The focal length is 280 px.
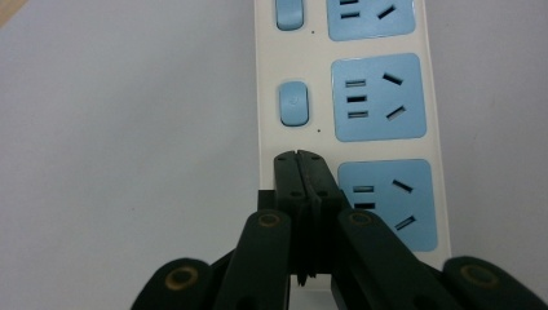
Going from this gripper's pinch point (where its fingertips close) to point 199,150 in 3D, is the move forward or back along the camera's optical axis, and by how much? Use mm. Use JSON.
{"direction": "forward", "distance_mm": 40}

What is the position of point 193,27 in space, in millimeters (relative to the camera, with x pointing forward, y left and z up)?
(164, 48, 75)

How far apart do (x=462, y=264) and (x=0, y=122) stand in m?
0.24

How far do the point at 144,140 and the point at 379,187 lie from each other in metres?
0.13

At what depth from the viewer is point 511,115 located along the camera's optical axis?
13.4 centimetres

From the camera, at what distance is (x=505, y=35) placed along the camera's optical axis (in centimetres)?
13.9

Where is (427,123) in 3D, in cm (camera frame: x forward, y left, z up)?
(11.0, -6.0, 1.3)

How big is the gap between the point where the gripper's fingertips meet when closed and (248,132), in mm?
48

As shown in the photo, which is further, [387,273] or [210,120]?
[210,120]

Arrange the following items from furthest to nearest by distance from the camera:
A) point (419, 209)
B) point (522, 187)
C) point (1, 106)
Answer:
point (1, 106), point (522, 187), point (419, 209)

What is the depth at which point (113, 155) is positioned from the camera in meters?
0.16

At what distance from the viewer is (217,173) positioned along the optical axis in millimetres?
151

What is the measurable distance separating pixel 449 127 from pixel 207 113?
0.12 m

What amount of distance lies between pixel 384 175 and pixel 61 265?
17.9 centimetres

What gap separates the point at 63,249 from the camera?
15.8 cm

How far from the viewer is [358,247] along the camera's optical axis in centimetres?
6.2

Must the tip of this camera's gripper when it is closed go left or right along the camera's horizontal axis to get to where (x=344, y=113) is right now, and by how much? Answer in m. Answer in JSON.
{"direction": "right", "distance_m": 0.019}

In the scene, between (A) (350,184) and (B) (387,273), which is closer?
(B) (387,273)

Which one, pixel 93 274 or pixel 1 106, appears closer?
pixel 93 274

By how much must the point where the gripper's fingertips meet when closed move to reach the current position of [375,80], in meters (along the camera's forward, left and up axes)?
(0.001, -0.032, 0.038)

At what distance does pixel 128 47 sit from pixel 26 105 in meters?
0.07

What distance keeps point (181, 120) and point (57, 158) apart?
8.1 centimetres

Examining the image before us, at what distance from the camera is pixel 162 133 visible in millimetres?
158

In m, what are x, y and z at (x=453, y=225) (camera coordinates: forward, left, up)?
(0.132, -0.085, -0.033)

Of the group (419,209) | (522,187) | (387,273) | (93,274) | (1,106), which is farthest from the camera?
(1,106)

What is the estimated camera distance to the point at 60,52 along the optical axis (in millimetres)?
175

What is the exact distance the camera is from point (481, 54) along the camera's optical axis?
0.14 meters
